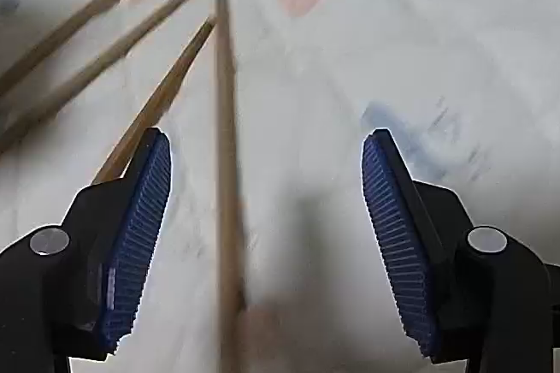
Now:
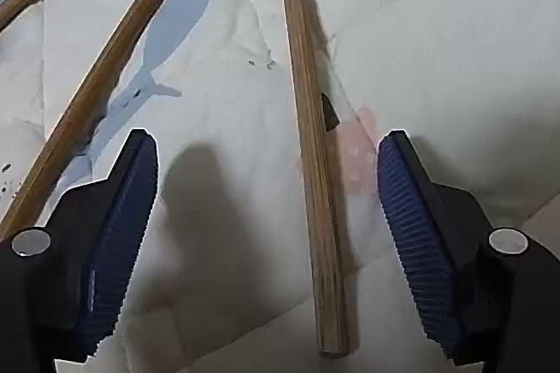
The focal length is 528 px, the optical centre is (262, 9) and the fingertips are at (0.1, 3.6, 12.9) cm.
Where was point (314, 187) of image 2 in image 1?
[225, 354]
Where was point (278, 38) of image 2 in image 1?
[209, 229]
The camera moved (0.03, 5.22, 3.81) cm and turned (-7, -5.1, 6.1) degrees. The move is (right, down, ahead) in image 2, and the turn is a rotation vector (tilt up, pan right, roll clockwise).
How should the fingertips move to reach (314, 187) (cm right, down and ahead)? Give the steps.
In image 1: (225, 354)
Lens distortion: too large to triangulate
Estimated depth ≈ 12.4 cm
Right of the camera ≈ 1.3 cm
Down from the camera ≈ 4.4 cm
Offset = (right, down, depth) − fingertips = (1.3, 4.4, 12.4) − (0.1, 3.6, 12.9) = (1.2, 0.8, -0.5) cm
Between the fingers? yes
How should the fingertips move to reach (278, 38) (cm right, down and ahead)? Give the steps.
In image 1: (209, 229)
Lens distortion: too large to triangulate
Estimated depth ≈ 16.0 cm
Right of the camera = (x − centre x) × depth ÷ focal length = (278 − 262) × 16.0 ÷ 528 = 0.5 cm
Down from the camera = (y − centre y) × depth ÷ focal length = (38 − 9) × 16.0 ÷ 528 = 0.9 cm
Offset = (right, down, depth) − fingertips = (0.5, 0.9, 16.0) − (0.1, 3.6, 12.9) = (0.4, -2.7, 3.1) cm
Between the fingers? no
